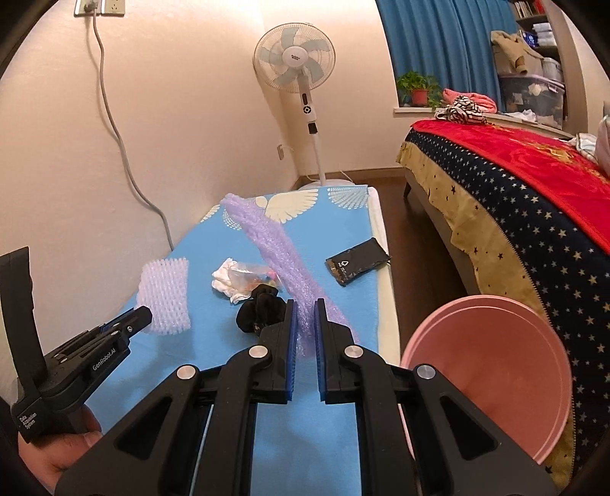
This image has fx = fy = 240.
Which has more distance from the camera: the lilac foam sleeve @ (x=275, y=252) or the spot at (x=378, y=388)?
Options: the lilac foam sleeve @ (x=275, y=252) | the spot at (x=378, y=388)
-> the lilac foam sleeve @ (x=275, y=252)
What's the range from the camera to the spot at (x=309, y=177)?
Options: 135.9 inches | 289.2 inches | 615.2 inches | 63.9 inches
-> 63.9 inches
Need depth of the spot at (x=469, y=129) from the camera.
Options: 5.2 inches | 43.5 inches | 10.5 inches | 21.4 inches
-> 21.4 inches
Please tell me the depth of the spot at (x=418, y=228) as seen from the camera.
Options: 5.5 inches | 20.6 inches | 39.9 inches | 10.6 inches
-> 39.9 inches
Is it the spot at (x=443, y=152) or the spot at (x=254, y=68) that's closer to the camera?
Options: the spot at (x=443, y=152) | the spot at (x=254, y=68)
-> the spot at (x=443, y=152)
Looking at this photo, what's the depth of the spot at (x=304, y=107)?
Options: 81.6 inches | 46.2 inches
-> 46.2 inches
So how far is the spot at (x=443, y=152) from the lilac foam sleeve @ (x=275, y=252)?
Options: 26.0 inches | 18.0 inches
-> 26.0 inches
